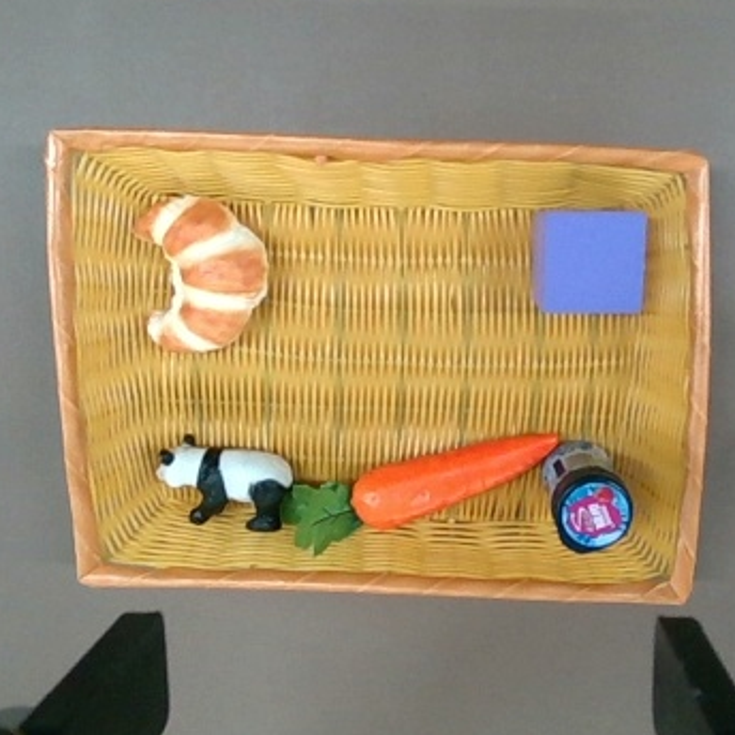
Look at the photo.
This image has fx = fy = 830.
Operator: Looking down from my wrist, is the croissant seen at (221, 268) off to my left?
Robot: Yep
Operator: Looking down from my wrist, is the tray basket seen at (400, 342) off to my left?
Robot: Yep
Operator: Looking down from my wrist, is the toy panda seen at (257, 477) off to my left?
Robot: Yep
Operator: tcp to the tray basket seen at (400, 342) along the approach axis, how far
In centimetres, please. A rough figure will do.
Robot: About 41 centimetres along the axis.
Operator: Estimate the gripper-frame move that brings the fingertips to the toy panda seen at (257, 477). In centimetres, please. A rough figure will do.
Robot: Shift 12 centimetres left, 5 centimetres down and 38 centimetres forward.
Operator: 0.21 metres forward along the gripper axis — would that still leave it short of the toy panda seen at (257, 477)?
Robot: Yep
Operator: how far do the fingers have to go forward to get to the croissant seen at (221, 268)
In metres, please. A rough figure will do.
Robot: Roughly 0.35 metres ahead of the tips.
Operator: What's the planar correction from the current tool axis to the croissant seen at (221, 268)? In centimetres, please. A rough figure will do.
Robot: To line the gripper up with the croissant seen at (221, 268) in its own frame, it should move 14 centimetres left and 8 centimetres up.
